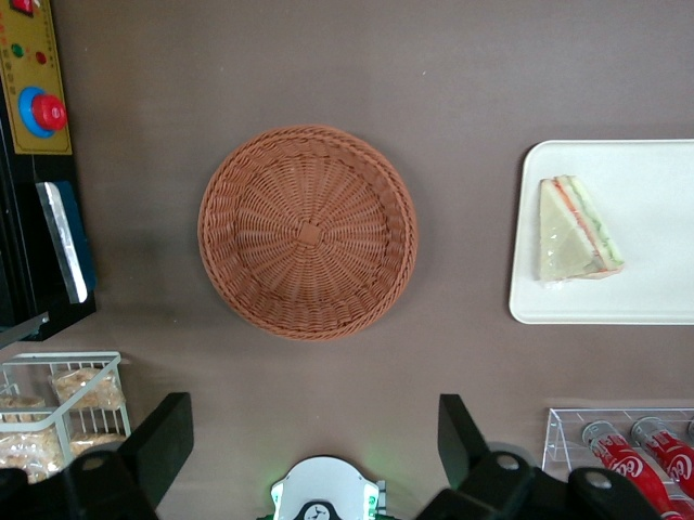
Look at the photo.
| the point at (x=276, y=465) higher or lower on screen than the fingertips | lower |
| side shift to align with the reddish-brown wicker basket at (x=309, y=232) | left: 0.043 m |
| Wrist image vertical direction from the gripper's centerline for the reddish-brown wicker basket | up |
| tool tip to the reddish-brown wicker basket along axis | 0.446 m |
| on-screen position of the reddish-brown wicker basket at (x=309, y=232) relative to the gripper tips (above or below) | above |
